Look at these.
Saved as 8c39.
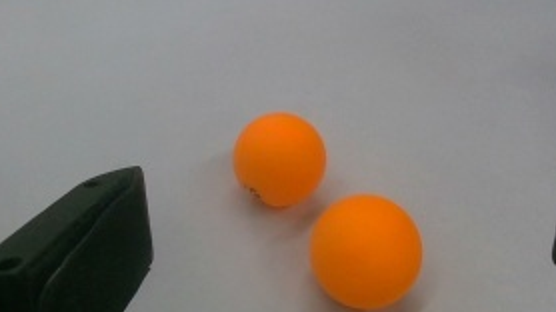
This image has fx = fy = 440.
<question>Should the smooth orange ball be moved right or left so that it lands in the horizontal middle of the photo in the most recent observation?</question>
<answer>left</answer>
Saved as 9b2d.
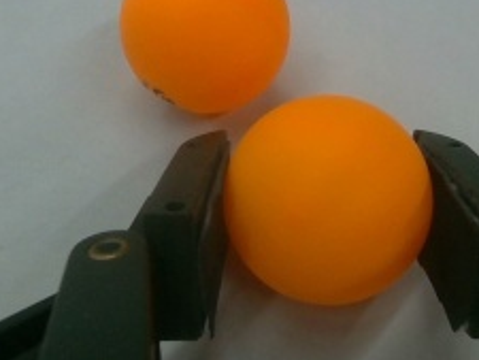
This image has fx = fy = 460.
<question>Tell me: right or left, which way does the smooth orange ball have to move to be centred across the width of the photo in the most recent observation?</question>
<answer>left</answer>
